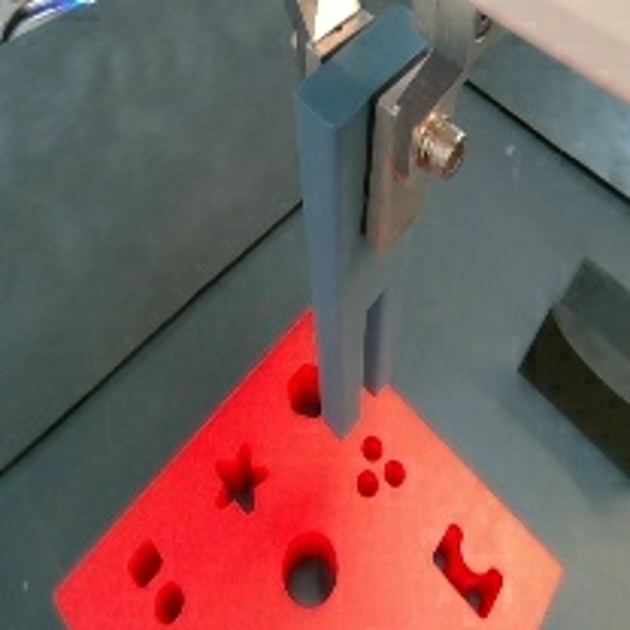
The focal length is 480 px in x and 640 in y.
### Check: the spot at pixel (53, 177) nearer than 61 cm to camera?
yes

### In the actual world, the red board at pixel (307, 537) is how far from the spot at pixel (89, 480) in cm? A rough figure will do.
18

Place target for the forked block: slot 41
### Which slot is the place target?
The place target is slot 41.

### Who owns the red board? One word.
Unknown

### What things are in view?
Red board with holes, blue-grey forked block, metal gripper, dark block

### Is the spot at pixel (558, 464) at less than 70 cm from the camera?
yes

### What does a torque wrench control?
How tightly a bolt is turned

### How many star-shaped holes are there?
There is one star-shaped hole.

